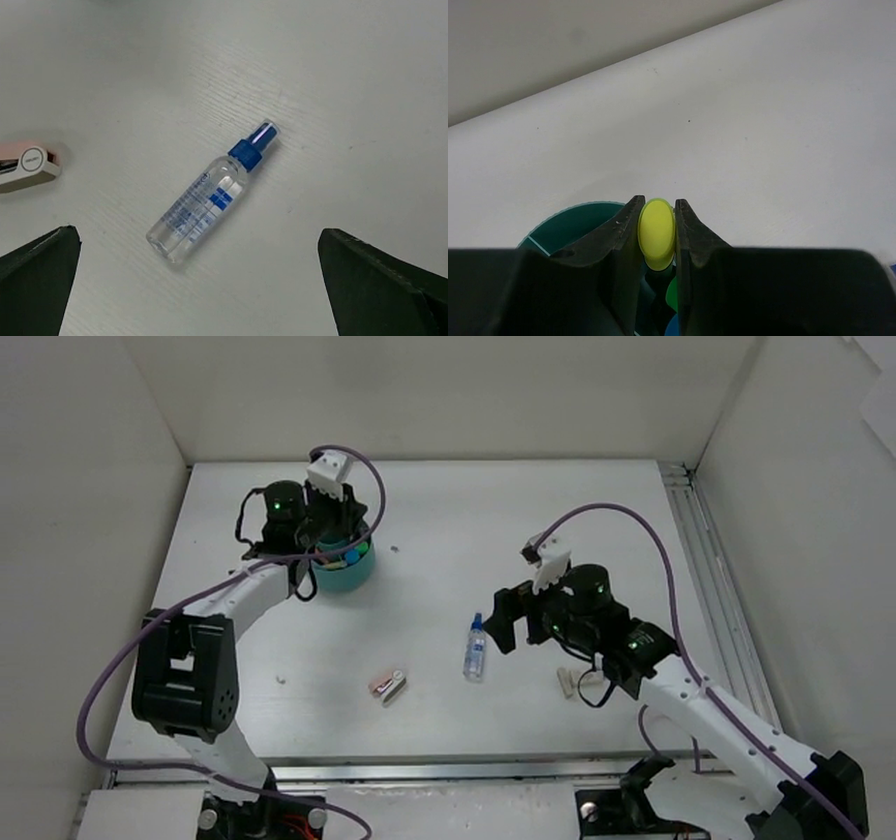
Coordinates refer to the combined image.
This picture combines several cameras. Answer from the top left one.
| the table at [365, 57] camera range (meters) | 0.338 |
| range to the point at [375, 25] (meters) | 0.343 |
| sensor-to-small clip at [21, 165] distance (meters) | 0.329 |
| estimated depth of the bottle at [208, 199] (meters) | 0.310 |
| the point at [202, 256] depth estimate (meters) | 0.317 |
